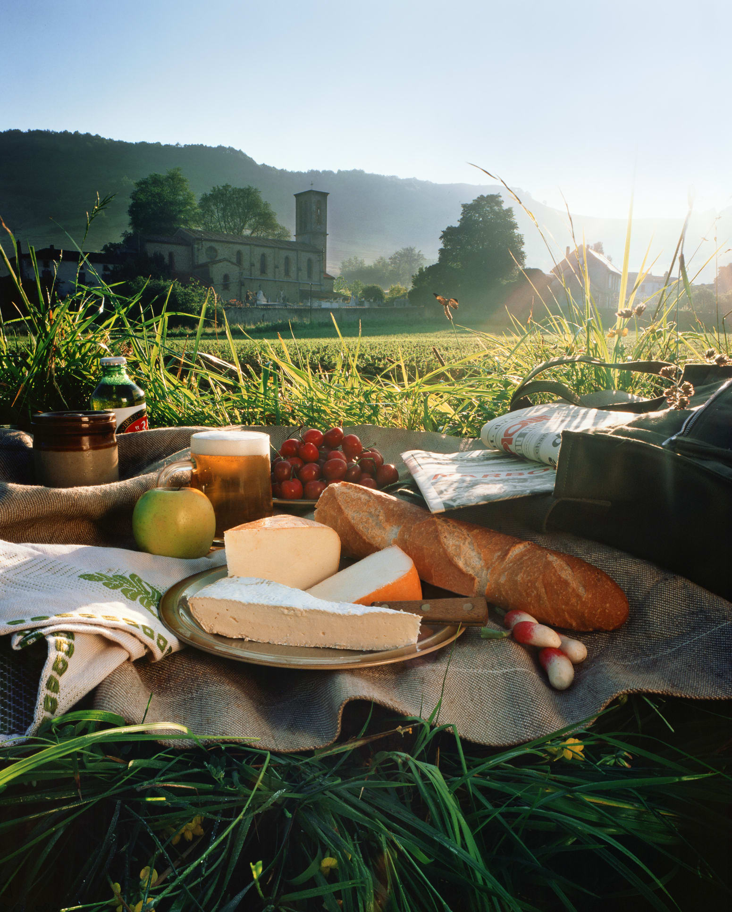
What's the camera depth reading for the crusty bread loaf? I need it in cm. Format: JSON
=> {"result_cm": 66.3}
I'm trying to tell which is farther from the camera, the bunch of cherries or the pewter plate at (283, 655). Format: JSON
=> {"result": "bunch of cherries"}
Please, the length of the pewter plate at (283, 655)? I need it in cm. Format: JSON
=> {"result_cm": 23.8}
